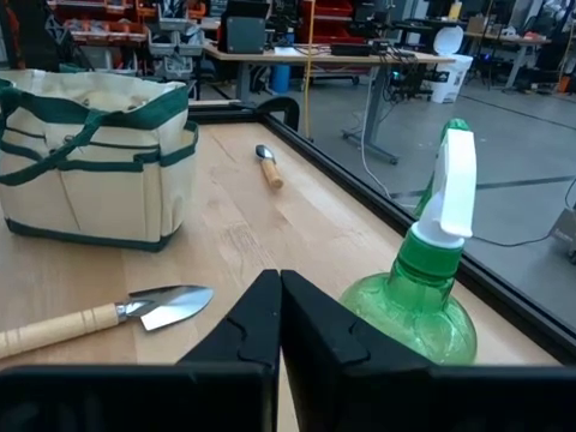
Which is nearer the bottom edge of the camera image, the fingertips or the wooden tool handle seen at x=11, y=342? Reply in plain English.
The wooden tool handle seen at x=11, y=342 is nearer the bottom of the camera image than the fingertips.
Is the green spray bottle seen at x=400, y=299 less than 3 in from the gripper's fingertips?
No
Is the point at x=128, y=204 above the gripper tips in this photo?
Yes.
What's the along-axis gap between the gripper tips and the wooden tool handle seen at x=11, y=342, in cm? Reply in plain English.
The wooden tool handle seen at x=11, y=342 lies ahead of the gripper tips, along the gripper axis, by 11.7 cm.
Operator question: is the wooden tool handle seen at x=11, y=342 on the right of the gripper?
No
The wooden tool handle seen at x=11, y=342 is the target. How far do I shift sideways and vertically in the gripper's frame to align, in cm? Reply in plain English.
The sideways and vertical offset from the gripper's axis to the wooden tool handle seen at x=11, y=342 is 16.5 cm to the left and 11.5 cm down.
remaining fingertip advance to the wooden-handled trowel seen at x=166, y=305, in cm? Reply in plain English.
Along where the gripper points, the separation between its tips and the wooden-handled trowel seen at x=166, y=305 is 17.3 cm.
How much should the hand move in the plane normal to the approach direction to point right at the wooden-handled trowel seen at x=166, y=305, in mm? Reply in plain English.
The sideways and vertical offset from the gripper's axis to the wooden-handled trowel seen at x=166, y=305 is 70 mm to the left and 121 mm down.
